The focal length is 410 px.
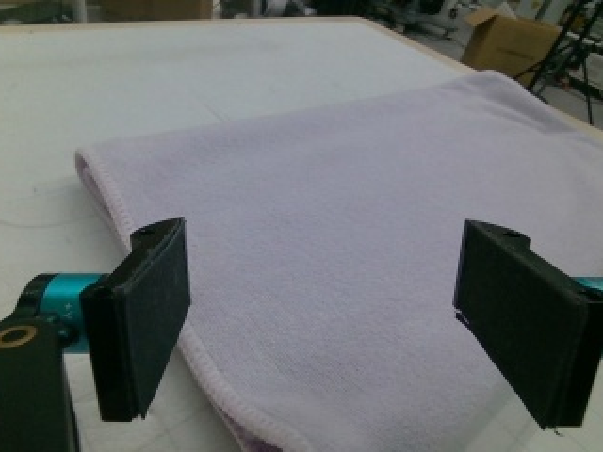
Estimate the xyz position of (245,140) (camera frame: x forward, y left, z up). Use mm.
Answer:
(236, 33, 50)

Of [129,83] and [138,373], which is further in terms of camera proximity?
[129,83]

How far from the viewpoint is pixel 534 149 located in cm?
32.8

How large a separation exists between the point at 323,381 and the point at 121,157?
0.135 metres

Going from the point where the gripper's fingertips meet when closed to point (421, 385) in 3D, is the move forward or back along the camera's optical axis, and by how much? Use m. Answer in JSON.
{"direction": "forward", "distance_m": 0.041}

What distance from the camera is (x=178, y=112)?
268 millimetres

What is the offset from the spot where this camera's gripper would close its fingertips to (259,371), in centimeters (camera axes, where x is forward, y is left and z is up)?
(2.7, 1.9, -4.3)

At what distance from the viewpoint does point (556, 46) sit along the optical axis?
2374 mm

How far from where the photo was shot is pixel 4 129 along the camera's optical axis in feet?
0.708

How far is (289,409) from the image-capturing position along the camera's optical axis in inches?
4.75

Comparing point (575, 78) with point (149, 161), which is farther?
point (575, 78)

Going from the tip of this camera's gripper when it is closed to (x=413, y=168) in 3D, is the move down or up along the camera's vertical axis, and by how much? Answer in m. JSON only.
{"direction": "up", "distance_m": 0.044}

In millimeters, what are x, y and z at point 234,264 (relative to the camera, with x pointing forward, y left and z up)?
(173, 29, -16)

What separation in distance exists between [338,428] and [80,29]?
37.2 centimetres

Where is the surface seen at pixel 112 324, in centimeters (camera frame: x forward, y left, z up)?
(6.2, 2.9, -1.5)

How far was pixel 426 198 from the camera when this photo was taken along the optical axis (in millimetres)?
244

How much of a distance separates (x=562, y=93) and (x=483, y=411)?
10.099 ft

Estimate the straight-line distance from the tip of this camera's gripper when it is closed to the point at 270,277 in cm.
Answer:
6.3

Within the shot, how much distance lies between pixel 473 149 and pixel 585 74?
2.926m

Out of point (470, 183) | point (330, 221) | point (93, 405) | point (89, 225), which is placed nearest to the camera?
point (93, 405)

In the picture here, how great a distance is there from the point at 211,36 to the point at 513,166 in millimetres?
290

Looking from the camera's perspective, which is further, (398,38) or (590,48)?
(590,48)

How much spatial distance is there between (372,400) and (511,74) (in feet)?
9.451

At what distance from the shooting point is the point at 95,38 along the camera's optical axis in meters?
0.329

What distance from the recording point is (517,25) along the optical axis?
2383 mm

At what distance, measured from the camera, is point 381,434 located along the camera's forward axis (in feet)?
0.454

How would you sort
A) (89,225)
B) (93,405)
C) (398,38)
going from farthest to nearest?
(398,38) > (89,225) > (93,405)
